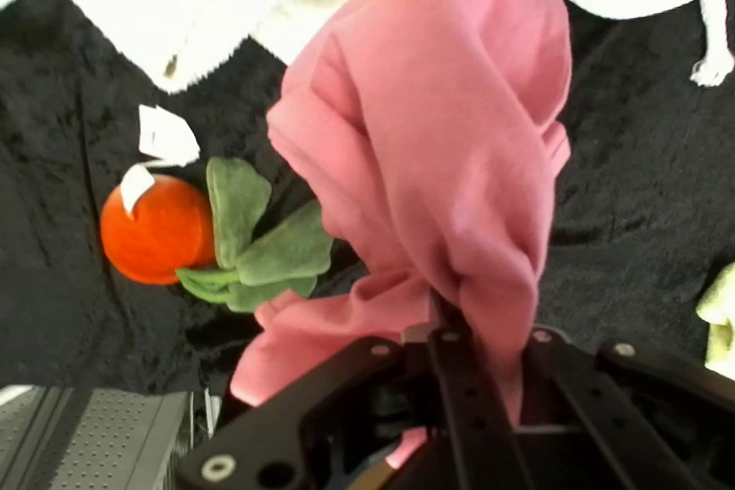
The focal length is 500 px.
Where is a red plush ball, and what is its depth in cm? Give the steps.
Location: (157, 228)
Edges: (101, 236), (212, 225)
Size in the image = √((212 - 101)² + (236 - 225)²) = 112 px
Physical size ≈ 7.1 cm
Distance = focal length × physical size / size in the image = 500 × 7.1 / 112 = 31.7 cm
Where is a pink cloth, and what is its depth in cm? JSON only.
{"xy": [444, 137], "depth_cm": 11.9}
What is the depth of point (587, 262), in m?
0.433
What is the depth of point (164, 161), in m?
0.364
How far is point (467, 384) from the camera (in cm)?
10.0
